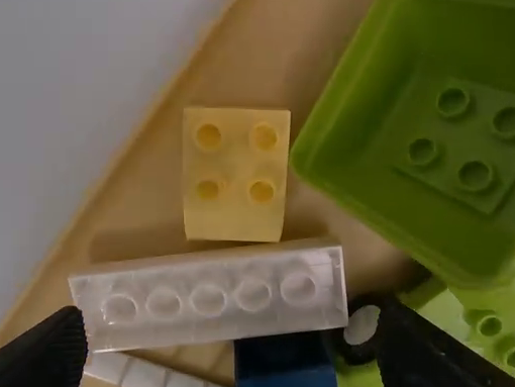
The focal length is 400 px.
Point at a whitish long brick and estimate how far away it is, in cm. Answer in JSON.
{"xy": [209, 299], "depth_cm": 14.1}
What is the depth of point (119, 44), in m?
0.14
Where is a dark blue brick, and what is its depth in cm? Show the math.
Location: (287, 382)
Edges: (235, 384), (337, 375)
Span in the image = √((337 − 235)² + (384 − 375)²) = 102 px
Physical span ≈ 3.3 cm
Depth = focal length × physical span / span in the image = 400 × 3.3 / 102 = 12.9 cm
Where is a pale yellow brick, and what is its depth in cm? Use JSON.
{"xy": [236, 175], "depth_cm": 13.1}
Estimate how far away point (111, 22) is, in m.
0.14
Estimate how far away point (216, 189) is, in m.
0.13
